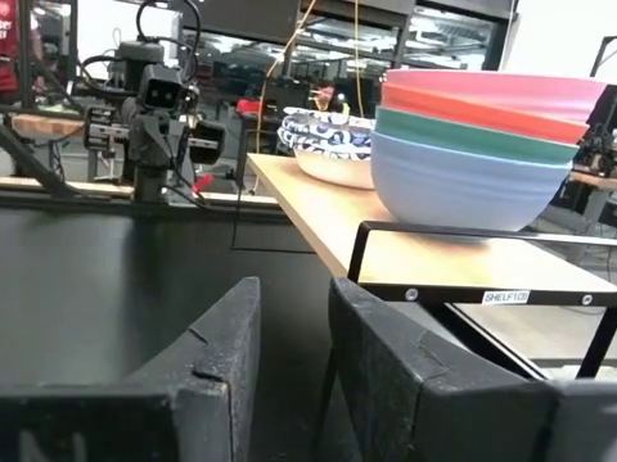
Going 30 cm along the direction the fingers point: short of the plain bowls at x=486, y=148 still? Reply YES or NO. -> NO.
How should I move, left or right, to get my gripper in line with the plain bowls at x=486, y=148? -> Right.
